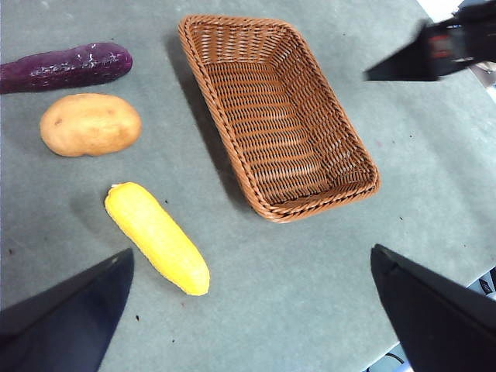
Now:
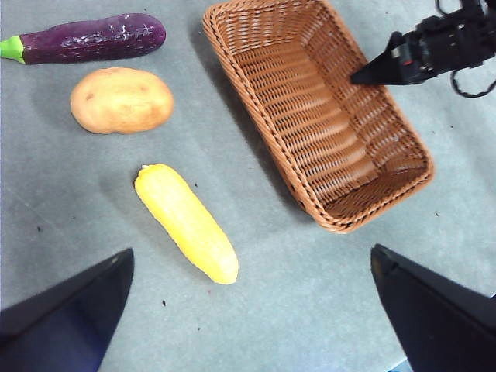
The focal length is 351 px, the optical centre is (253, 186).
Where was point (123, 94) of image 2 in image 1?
[91, 118]
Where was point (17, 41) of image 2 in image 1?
out of view
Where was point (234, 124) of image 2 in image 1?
[202, 142]
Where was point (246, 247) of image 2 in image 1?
[218, 259]
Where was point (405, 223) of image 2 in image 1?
[371, 228]
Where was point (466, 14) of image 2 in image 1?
moved
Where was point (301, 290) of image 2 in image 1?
[273, 297]
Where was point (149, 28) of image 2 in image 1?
[115, 56]
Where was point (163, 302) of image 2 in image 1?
[137, 317]
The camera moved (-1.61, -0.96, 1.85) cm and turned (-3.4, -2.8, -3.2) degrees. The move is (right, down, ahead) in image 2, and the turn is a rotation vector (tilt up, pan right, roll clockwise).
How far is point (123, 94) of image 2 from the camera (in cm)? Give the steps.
Same point in image 1: (91, 118)
Lens distortion: small
Without the rotation = (91, 118) rotated by (3.4, 2.8, 3.2) degrees = (114, 89)
Disparity in x = 114 - 123 = -9 px, too small to triangulate
Depth by eye: about 32.6 cm
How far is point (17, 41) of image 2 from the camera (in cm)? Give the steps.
Same point in image 1: out of view, so can't triangulate
Depth by eye: about 33.9 cm
